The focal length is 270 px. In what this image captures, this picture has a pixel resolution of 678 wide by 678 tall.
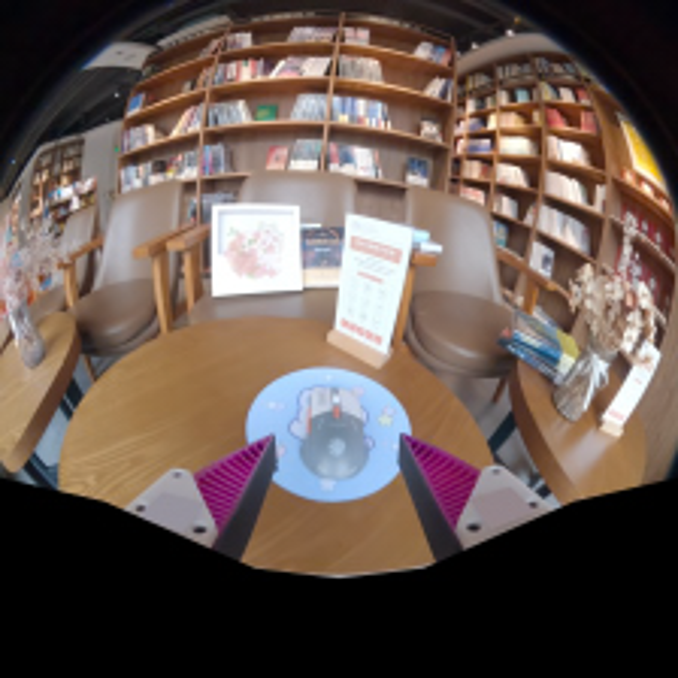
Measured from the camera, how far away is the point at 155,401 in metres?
0.292

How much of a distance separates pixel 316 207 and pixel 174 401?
81.2 cm

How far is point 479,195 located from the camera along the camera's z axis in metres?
2.517

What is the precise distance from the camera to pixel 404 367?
1.361 feet

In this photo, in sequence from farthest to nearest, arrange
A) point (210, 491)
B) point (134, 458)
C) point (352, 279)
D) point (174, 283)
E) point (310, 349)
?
point (174, 283), point (310, 349), point (352, 279), point (134, 458), point (210, 491)

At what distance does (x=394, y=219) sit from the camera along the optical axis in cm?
194.0

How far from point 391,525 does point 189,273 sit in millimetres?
806

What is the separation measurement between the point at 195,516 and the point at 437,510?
0.089 meters

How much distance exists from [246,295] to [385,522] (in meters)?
0.710

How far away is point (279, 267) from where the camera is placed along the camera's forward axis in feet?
2.598

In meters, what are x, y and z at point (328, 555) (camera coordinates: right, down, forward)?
(-0.010, 0.197, 0.177)

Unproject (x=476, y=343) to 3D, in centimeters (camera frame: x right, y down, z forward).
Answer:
(39.5, 1.6, 69.1)

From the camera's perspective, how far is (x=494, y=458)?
695 millimetres

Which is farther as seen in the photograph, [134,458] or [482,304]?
[482,304]

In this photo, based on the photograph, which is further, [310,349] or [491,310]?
[491,310]

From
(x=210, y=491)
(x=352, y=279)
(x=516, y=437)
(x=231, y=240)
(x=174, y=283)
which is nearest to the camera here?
(x=210, y=491)

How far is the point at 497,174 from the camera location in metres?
2.002

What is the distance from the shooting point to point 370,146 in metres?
1.568

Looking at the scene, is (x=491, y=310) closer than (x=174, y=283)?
No

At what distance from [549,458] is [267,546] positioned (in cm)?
40.3

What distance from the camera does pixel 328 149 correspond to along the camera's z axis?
54.86 inches

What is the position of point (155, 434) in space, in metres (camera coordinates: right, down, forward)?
(-0.226, 0.119, 0.250)

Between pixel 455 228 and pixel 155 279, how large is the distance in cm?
110.7
